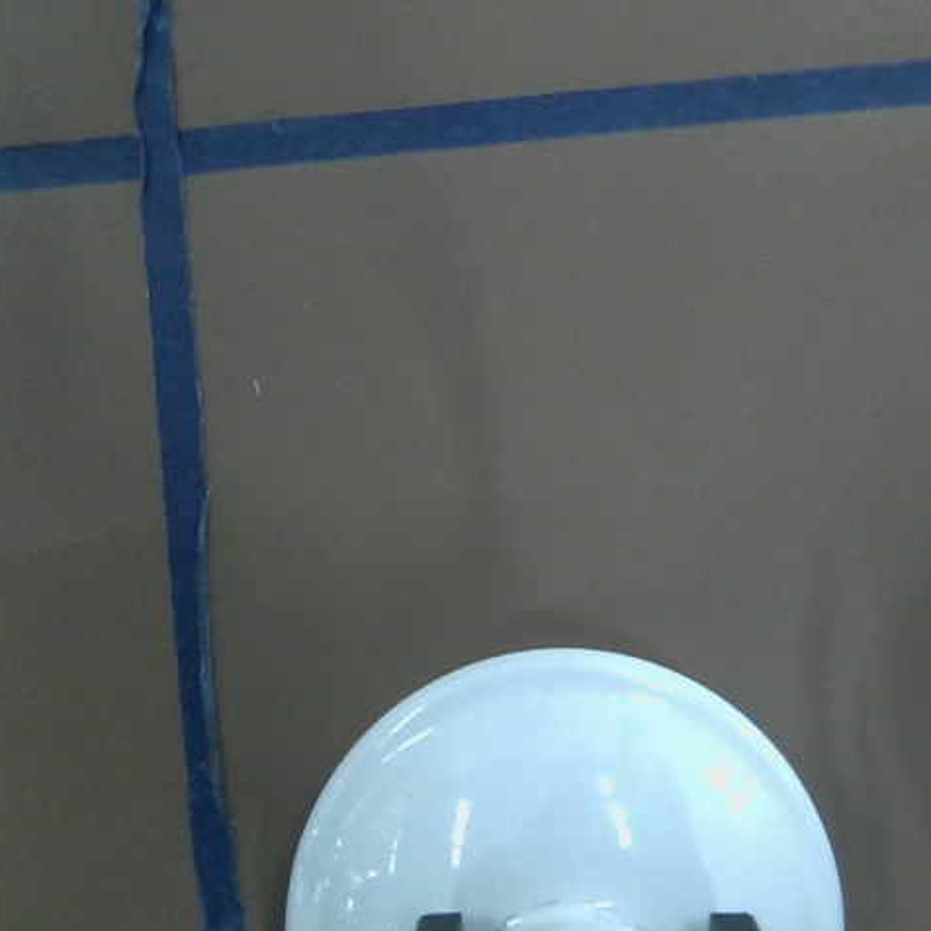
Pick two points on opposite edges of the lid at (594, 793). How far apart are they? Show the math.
Actual size ≈ 9.9 cm
Opposite edges: (321, 793), (806, 793)
Size in the image = 806 - 321 = 485 px
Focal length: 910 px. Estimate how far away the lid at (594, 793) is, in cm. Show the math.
Depth = focal length × actual size / size in the image = 910 × 9.9 / 485 = 18.6 cm
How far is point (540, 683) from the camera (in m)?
0.186
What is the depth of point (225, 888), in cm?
19.3
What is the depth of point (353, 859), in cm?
18.4
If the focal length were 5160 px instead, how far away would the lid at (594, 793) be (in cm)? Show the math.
Depth = focal length × actual size / size in the image = 5160 × 9.9 / 485 = 105.3 cm
